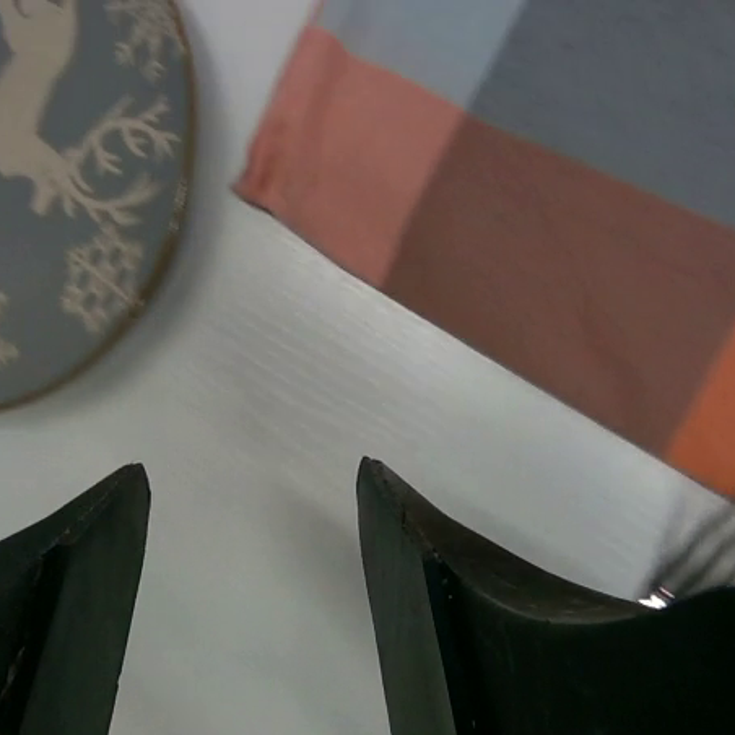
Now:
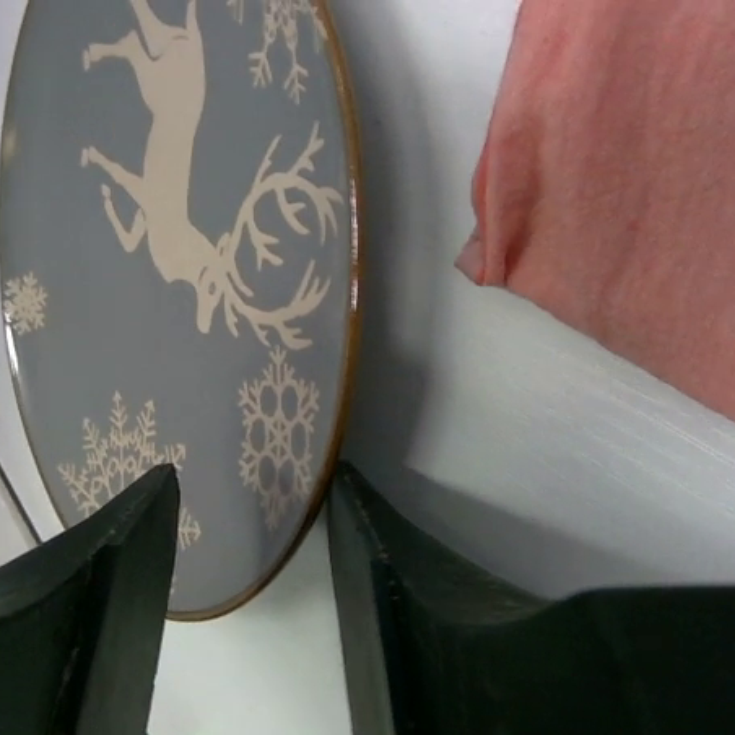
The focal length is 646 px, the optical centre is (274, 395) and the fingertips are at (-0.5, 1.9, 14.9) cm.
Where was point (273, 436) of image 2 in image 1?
[98, 278]
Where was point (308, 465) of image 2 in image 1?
[129, 291]
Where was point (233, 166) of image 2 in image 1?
[86, 106]
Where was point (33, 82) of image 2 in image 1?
out of view
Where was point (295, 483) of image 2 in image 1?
[115, 304]
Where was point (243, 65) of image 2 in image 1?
[109, 49]
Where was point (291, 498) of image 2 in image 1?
[112, 312]
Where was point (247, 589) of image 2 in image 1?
[48, 380]
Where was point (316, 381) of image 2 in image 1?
[142, 243]
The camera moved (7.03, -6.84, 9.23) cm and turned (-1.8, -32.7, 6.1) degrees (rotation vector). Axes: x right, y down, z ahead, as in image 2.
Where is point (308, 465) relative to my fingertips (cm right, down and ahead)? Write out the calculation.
Same point in image 1: (129, 291)
Lens distortion: small
With the camera's turn undone = (129, 291) rotated by (1.8, 32.7, -6.1) degrees = (497, 262)
Shift in y = 262 - 465 = -203 px
Pixels from centre = 262 - 395 = -133 px
Depth = (focal length * move down - pixels from centre * move ahead) / shift = (646 * (-6.84) - (-133) * 9.23) / (-203) = (-4418.64 - (-1227.59)) / (-203) = -3191.05 / (-203) = 15.7 cm
Right of the camera = (x - centre x) * depth / focal length = (308 - 274) * 15.7 / 646 = 0.8 cm
Down from the camera = (y - centre y) * depth / focal length = (465 - 395) * 15.7 / 646 = 1.7 cm
Offset = (right, down, depth) - fingertips = (0.8, 1.7, 15.7) - (-0.5, 1.9, 14.9) = (1.3, -0.2, 0.8) cm
Between the fingers? maybe
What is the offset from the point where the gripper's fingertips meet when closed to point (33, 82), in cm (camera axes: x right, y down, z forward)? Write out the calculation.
Same point in image 1: out of view, so can't triangulate
Depth ~ 24.8 cm
Right of the camera ~ -9.4 cm
Down from the camera ~ -12.2 cm
Offset = (right, down, depth) - fingertips = (-9.4, -12.2, 24.8) - (-0.5, 1.9, 14.9) = (-8.9, -14.1, 9.9) cm
Between the fingers? no
